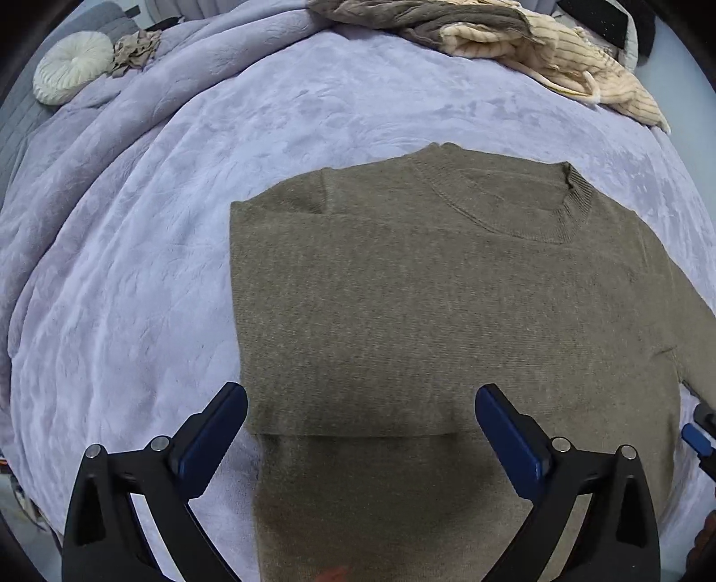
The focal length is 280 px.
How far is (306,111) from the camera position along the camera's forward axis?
0.22 meters

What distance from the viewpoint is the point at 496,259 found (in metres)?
0.17

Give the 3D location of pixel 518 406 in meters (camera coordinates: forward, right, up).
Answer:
(0.145, 0.101, -0.065)

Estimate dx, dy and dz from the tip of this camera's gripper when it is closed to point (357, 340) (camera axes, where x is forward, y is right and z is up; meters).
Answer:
(0.031, -0.001, 0.014)

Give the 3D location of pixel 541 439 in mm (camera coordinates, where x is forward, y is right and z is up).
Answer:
(64, 57, -42)

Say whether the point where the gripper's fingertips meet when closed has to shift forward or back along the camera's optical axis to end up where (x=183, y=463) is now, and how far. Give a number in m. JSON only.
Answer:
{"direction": "back", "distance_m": 0.074}

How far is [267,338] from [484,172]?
0.691 ft

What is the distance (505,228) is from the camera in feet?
0.60

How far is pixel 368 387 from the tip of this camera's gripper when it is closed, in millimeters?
27

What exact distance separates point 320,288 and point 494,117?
9.90 inches

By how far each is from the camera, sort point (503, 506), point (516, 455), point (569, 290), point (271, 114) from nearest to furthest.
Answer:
point (516, 455), point (503, 506), point (569, 290), point (271, 114)

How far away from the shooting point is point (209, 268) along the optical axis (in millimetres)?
185

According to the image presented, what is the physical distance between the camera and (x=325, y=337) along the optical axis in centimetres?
16.2

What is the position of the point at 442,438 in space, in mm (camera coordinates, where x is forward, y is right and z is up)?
(144, 49, -79)

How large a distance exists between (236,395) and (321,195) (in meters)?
0.15

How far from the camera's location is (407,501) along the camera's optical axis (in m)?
0.13

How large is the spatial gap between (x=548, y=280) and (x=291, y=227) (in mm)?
191

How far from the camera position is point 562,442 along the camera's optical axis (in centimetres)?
6.1

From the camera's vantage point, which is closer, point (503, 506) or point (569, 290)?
point (503, 506)

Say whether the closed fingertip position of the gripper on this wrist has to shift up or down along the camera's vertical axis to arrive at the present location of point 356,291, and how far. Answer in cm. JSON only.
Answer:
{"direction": "up", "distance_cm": 4.3}

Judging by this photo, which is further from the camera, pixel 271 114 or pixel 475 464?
pixel 271 114

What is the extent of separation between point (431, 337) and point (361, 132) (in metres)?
0.18

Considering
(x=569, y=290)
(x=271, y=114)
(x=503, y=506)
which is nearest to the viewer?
(x=503, y=506)

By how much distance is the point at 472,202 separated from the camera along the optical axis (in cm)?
18.9

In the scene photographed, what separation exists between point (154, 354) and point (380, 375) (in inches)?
6.68

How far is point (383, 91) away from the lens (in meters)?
0.23

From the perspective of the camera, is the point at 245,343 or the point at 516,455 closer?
the point at 516,455
